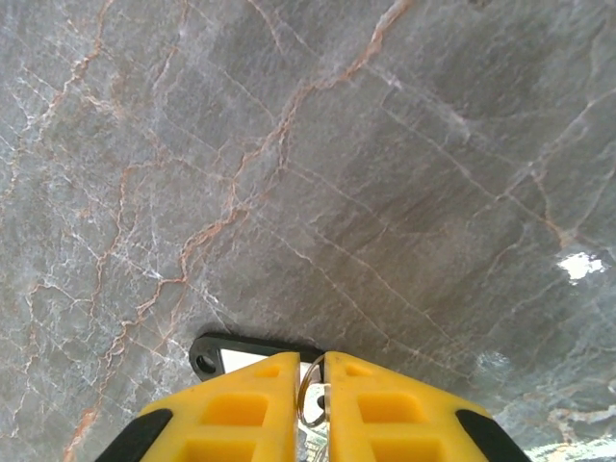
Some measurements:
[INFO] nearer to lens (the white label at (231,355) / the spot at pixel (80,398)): the white label at (231,355)
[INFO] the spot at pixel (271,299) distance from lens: 9.9 cm
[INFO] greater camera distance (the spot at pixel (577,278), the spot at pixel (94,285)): the spot at pixel (94,285)
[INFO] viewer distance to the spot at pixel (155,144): 9.6 cm
